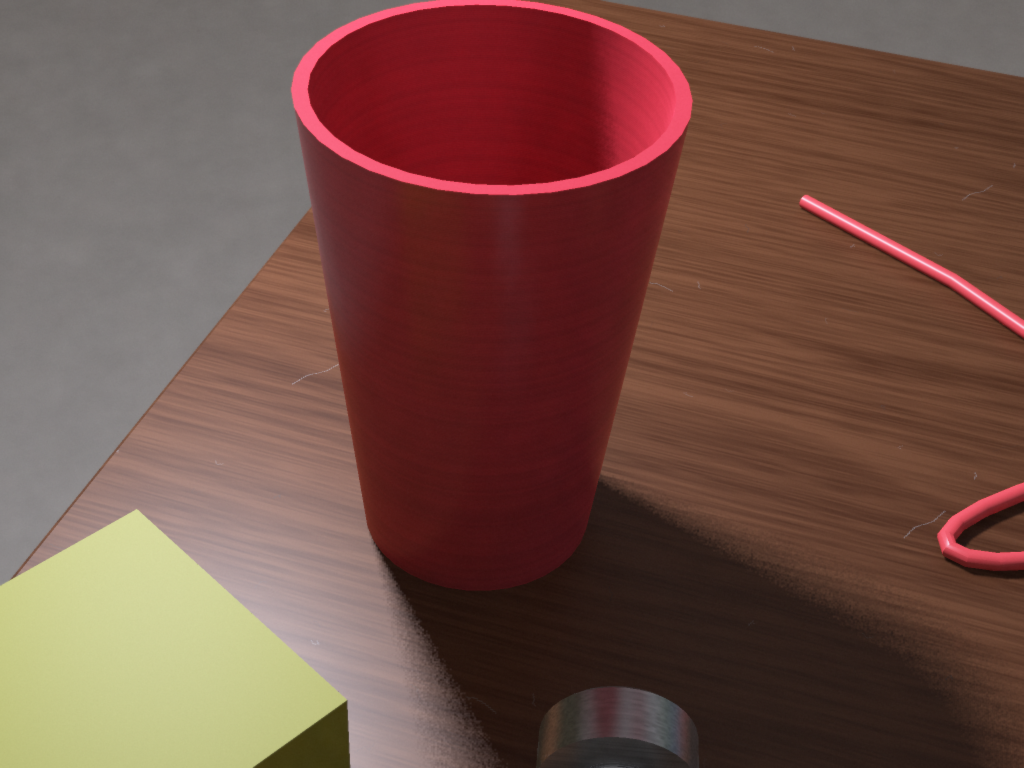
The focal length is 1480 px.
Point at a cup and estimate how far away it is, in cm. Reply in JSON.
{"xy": [485, 275], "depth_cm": 26.4}
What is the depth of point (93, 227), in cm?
166.6
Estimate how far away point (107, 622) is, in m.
0.245
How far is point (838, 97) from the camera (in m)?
0.514
